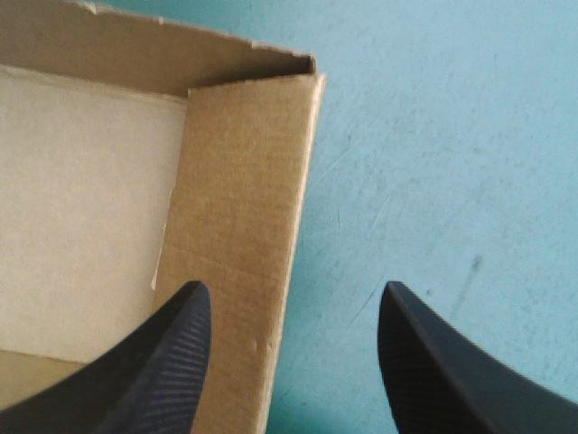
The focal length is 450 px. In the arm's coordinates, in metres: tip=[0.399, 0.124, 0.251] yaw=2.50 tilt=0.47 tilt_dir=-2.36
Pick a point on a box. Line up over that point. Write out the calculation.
Box: pixel (155, 135)
Going straight down, the gripper lands at: (270, 272)
Offset right in the image: about -0.073 m
Offset up in the image: about 0.084 m
Image right, in the arm's axes = (cos(yaw), sin(yaw)) = (cos(2.50), sin(2.50)) = (-0.801, 0.598)
Image up, in the arm's axes = (-sin(yaw), cos(yaw)) = (-0.598, -0.801)
Move = offset right * image right + offset up * image up = -0.073 * (-0.801, 0.598) + 0.084 * (-0.598, -0.801) = (0.008, -0.111) m
Target = tip + move = (0.399, 0.124) + (0.008, -0.111) = (0.407, 0.013) m
Distance to move = sqrt(0.008^2 + (-0.111)^2) = 0.111 m
Already lined up (within 0.02 m)? 0.111 >= 0.02, so no
